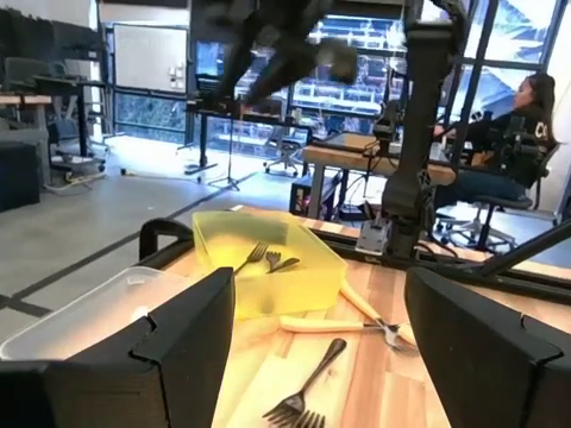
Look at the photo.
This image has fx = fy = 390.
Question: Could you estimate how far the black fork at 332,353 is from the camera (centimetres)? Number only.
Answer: 45.0

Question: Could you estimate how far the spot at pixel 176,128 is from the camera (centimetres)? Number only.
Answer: 500.7

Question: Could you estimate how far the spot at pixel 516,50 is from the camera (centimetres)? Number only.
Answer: 401.8

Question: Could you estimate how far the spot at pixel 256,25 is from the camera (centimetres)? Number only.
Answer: 37.4

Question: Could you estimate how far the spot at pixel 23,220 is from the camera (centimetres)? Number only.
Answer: 276.8

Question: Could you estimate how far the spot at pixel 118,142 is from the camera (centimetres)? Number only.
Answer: 512.4

